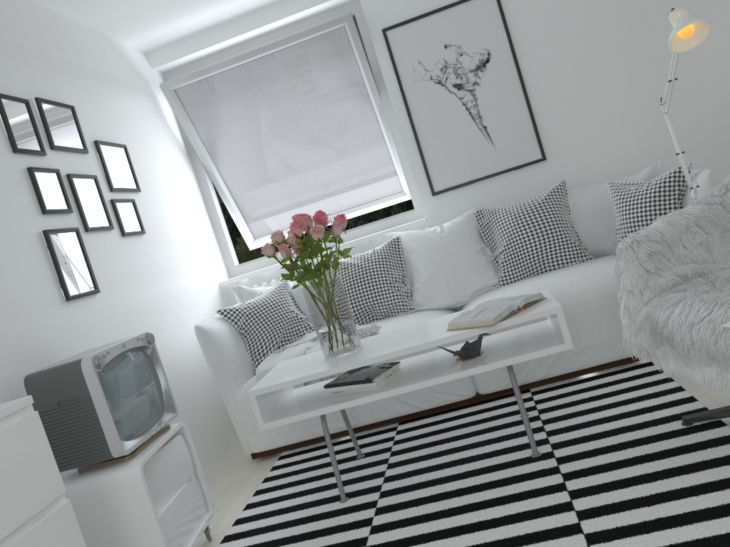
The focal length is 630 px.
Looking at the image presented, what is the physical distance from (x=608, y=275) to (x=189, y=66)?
3003 mm

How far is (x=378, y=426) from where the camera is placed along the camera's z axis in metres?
3.11

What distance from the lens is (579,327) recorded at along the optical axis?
9.48ft

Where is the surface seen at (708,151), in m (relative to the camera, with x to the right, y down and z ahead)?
(2.02, -0.72, 3.72)

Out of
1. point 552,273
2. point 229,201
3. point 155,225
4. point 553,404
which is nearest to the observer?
point 553,404

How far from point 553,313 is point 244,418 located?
1.70m

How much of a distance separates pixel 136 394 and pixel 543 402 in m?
1.70

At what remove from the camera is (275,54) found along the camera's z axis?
13.0ft

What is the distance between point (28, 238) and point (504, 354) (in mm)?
1908

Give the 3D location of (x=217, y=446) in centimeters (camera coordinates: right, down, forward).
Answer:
(-82, 96, 350)

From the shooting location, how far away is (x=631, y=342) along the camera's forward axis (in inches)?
82.3

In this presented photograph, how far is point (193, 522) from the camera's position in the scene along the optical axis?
2329 millimetres

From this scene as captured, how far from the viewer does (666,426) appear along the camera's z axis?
86.6 inches

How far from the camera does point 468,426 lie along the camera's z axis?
2792mm

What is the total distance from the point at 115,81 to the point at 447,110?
1952mm

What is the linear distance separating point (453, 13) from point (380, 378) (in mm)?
2458

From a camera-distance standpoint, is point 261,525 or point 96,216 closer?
point 261,525

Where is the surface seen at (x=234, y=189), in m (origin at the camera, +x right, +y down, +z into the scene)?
(-0.92, -0.59, 4.48)

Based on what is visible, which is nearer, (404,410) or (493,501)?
(493,501)

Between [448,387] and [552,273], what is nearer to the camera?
[448,387]

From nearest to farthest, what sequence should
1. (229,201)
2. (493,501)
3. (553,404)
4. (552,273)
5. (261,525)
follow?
(493,501), (261,525), (553,404), (552,273), (229,201)

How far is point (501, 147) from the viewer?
387cm

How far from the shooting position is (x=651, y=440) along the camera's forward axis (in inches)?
84.1
